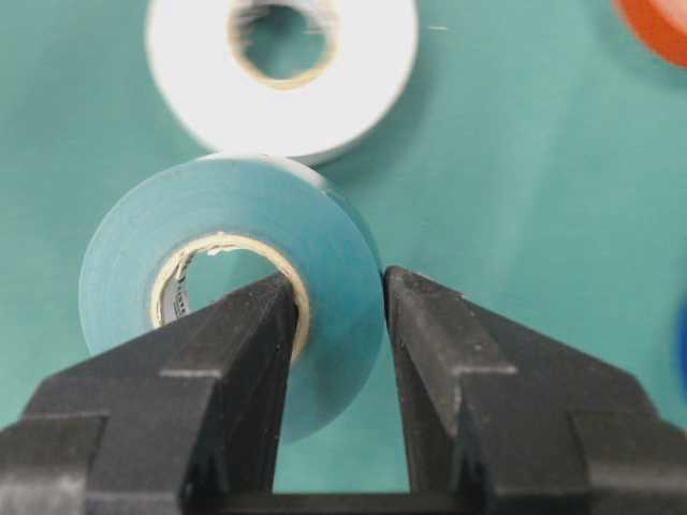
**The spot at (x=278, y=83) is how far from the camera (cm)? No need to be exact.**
21 cm

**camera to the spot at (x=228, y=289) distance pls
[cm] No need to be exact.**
22 cm

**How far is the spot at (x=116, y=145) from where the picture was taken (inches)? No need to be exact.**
9 in

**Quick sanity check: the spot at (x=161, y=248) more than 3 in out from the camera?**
yes

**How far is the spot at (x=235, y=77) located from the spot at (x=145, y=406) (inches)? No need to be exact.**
6 in

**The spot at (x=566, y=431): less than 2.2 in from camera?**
no

